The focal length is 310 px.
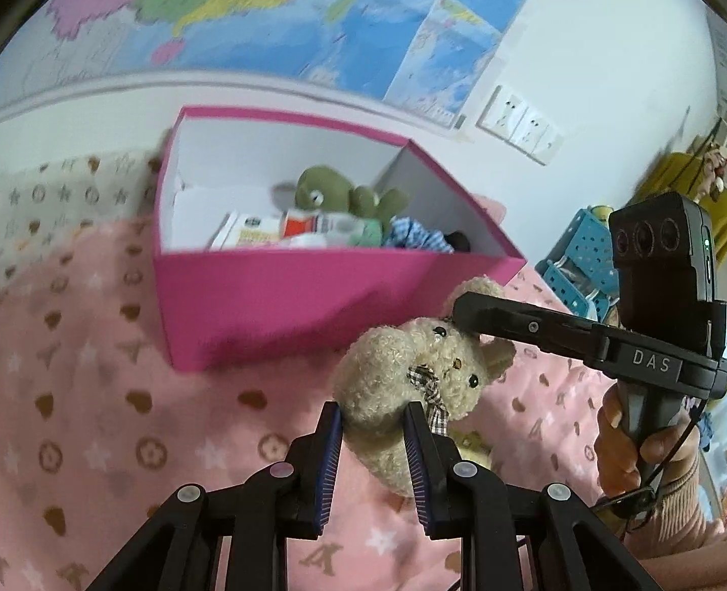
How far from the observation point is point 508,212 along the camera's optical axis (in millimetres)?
642

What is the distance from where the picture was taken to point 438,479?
72mm

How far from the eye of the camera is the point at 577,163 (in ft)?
1.92

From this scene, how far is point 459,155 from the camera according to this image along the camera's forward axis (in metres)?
0.47

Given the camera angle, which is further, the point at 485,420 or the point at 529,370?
the point at 529,370

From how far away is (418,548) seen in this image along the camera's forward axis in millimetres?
149

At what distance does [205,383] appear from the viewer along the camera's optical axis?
7.26 inches

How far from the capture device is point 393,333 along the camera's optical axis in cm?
12.4

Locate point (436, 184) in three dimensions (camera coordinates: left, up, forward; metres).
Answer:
(-0.086, 0.137, 0.356)

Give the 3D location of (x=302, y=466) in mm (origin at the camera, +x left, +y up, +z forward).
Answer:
(18, -49, 79)

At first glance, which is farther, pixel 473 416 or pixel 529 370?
pixel 529 370

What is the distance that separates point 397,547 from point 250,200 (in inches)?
14.20

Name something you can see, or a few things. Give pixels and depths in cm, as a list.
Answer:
- beige plush bear (413, 375): 11.9 cm

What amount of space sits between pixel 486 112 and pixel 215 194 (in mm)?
418

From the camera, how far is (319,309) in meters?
0.19

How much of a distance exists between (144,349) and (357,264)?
0.531 ft

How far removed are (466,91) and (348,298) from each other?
15.61 inches

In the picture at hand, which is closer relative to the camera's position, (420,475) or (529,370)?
(420,475)
